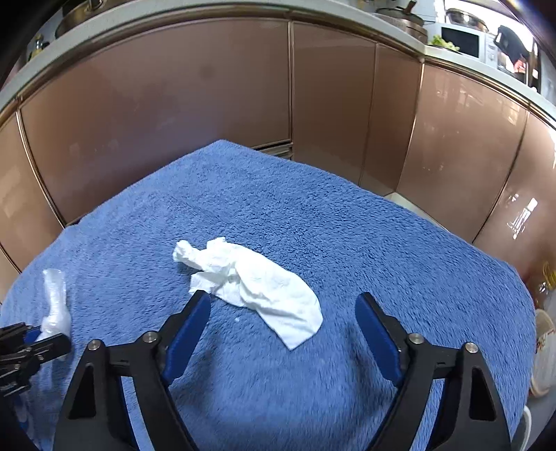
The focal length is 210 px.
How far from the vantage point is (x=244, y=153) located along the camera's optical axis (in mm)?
336

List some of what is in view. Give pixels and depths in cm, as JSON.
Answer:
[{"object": "crumpled white tissue", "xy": [254, 288], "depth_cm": 14.5}, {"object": "towel", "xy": [313, 215], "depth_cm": 21.8}]

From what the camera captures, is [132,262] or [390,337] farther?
[132,262]

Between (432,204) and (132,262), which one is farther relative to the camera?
(432,204)

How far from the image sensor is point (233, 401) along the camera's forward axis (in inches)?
3.98

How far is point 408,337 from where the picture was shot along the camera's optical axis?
0.070 meters

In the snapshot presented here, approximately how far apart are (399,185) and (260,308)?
98.8 centimetres

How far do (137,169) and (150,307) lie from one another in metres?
0.325

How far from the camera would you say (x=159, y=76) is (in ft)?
0.824

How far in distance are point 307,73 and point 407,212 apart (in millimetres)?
394

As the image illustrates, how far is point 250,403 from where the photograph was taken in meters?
0.101

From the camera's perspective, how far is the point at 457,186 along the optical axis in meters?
0.620

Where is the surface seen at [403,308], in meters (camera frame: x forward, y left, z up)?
(0.141, -0.093, -0.056)

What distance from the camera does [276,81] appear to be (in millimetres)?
369

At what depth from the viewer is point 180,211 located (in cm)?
23.4

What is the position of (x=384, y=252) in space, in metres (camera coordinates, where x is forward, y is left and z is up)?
(0.181, -0.093, -0.015)

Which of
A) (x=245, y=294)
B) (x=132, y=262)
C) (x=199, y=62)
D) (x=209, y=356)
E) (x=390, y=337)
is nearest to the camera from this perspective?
(x=390, y=337)

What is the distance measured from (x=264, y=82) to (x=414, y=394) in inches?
19.42
